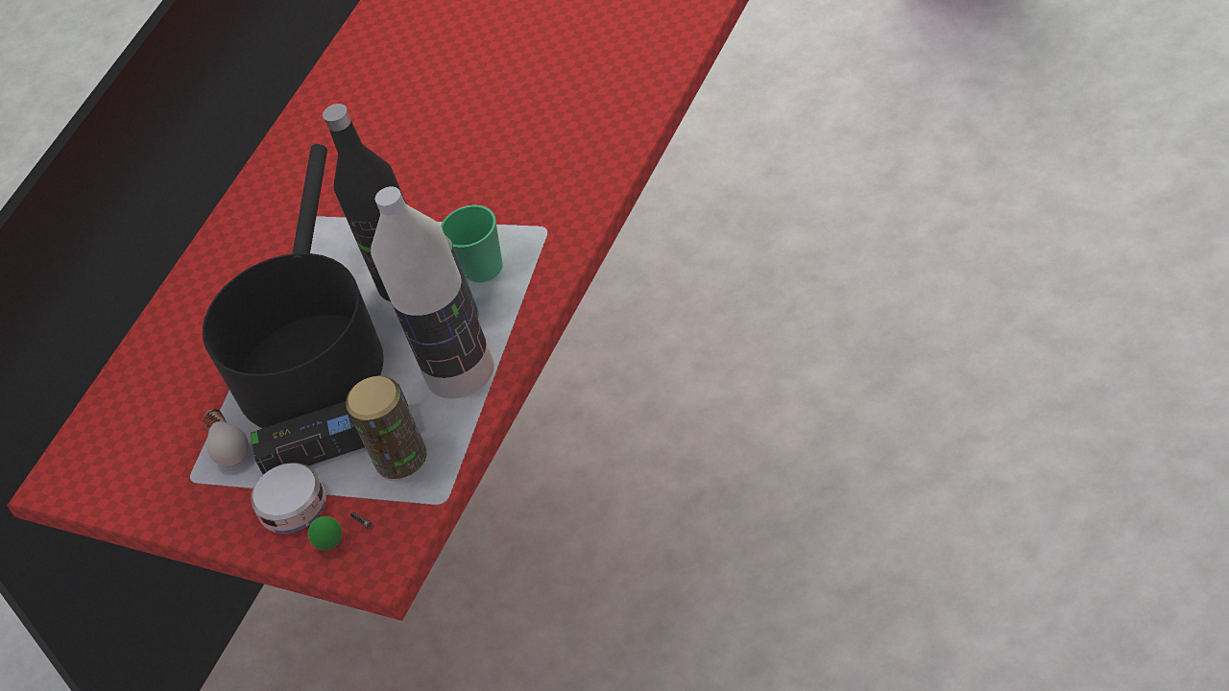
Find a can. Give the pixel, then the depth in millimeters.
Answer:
(288, 497), 2674 millimeters

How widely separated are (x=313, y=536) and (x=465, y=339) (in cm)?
29.7

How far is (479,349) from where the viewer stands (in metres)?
2.739

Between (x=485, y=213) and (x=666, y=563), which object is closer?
(x=485, y=213)

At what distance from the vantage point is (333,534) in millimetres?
2632

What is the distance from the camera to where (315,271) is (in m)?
2.844

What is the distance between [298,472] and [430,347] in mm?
217

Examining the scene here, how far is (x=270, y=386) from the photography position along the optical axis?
2.717m

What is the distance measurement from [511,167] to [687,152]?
3.395 ft

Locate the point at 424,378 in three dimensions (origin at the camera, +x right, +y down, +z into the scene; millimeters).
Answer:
(-233, 41, 2774)

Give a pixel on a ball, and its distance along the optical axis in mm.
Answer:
(325, 533), 2628 mm

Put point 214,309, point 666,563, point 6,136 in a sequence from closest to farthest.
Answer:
1. point 214,309
2. point 666,563
3. point 6,136

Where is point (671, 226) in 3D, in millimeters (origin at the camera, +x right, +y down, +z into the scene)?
(99, -204, 3901)

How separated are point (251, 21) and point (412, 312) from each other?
0.809 metres

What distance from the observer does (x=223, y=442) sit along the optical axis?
8.987 ft

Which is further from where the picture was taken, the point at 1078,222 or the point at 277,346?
the point at 1078,222

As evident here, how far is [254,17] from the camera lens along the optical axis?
328.1 centimetres

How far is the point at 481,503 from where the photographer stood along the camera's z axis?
3589 millimetres

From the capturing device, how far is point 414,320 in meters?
2.664
